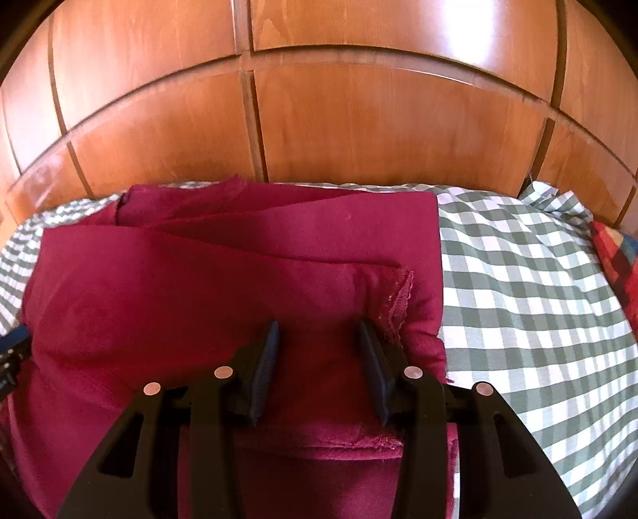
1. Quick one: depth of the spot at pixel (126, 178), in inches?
12.0 inches
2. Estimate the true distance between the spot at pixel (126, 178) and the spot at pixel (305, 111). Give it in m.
0.320 meters
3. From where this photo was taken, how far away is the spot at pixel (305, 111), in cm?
23.8 centimeters
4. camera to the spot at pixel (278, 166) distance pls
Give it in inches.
11.5 inches
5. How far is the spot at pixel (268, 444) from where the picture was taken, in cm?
8.9 centimeters
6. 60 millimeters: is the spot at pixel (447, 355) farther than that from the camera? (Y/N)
Y
